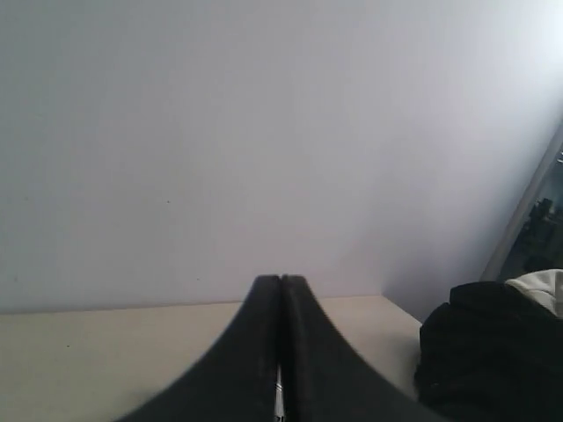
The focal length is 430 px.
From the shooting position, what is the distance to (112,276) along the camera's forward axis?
59.3 centimetres

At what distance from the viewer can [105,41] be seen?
457 millimetres

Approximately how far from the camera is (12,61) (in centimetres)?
42.1

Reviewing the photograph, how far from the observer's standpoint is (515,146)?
108.3 cm

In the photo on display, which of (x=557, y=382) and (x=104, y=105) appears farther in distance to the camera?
(x=557, y=382)

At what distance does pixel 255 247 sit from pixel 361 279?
335 millimetres

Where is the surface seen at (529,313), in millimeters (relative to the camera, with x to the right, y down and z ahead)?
(383, 187, 672)

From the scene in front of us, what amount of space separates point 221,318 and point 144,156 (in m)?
0.301

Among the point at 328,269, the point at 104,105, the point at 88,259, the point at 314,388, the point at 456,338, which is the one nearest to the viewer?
the point at 314,388

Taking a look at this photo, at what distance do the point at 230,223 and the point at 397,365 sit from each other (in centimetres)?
38.6

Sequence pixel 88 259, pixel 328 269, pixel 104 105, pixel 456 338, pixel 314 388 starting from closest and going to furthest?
pixel 314 388, pixel 104 105, pixel 88 259, pixel 456 338, pixel 328 269

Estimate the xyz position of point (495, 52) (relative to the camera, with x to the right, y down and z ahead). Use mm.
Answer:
(418, -271, 849)

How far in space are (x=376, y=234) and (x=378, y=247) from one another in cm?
4.4

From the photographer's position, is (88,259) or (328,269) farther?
(328,269)

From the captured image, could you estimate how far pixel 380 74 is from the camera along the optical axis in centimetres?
70.1

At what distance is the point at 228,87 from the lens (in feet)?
1.839

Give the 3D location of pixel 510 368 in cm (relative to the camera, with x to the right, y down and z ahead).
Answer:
(33.4, 25.7, 63.4)

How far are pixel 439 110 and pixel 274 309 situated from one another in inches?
32.24

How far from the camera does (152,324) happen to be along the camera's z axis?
60.9 centimetres

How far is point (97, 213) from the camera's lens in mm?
540

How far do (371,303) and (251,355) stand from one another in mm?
973

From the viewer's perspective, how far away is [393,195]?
2.878ft
